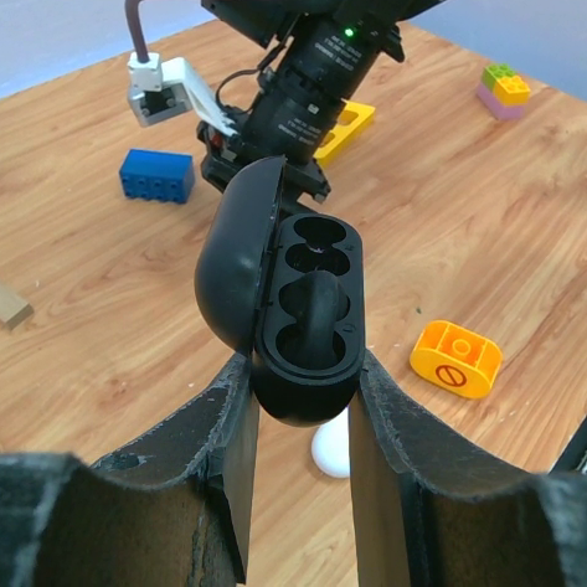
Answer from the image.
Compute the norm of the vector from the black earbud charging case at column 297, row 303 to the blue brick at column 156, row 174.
About 43.8 centimetres

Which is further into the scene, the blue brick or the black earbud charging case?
The blue brick

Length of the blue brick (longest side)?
About 7.1 centimetres

